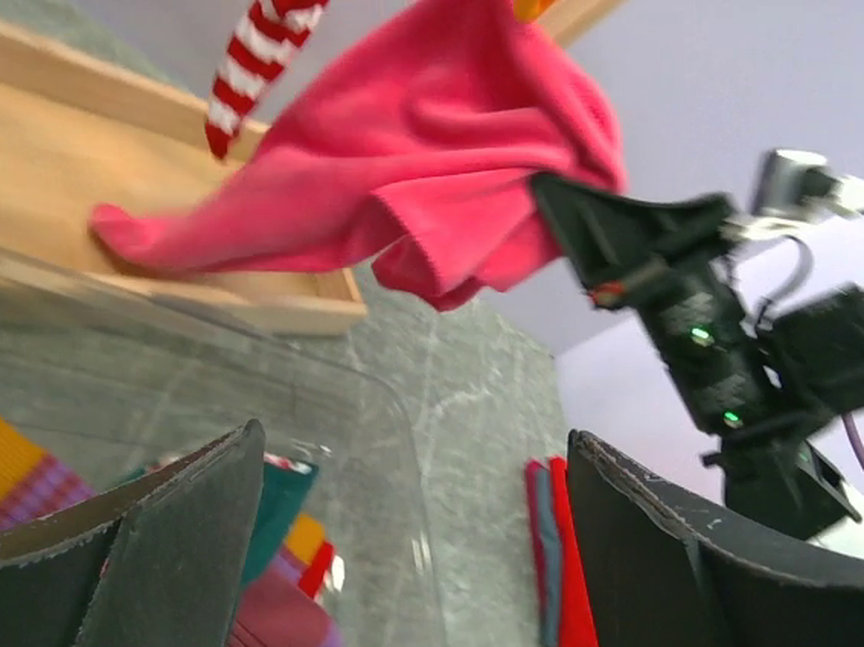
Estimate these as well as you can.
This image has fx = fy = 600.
Operator: Does reaching the red-and-white striped sock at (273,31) mean moving the hand left or right?
Robot: Left
Operator: Still short of the red-and-white striped sock after the jaws advance 0.2 metres straight ahead?
Robot: Yep
